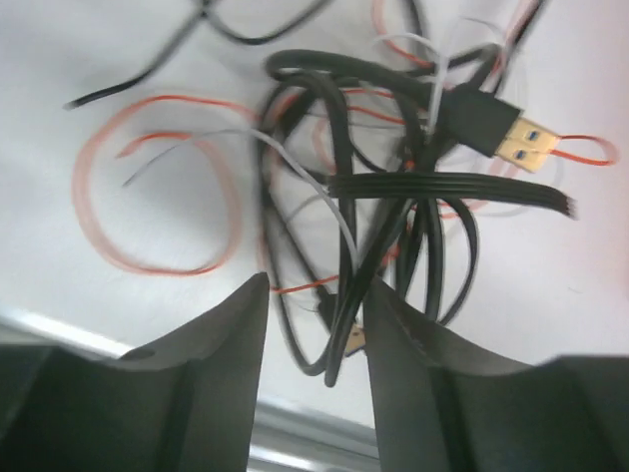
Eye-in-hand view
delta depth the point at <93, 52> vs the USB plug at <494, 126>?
2.7 centimetres.

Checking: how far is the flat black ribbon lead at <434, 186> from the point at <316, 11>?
16.0 centimetres.

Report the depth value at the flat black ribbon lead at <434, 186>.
10.6 centimetres.

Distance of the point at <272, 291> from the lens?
24.9 centimetres.

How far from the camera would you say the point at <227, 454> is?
8.8 centimetres.

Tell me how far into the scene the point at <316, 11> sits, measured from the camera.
21.7 centimetres.

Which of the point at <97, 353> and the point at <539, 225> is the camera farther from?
The point at <539, 225>.

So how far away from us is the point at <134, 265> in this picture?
21.8 centimetres.

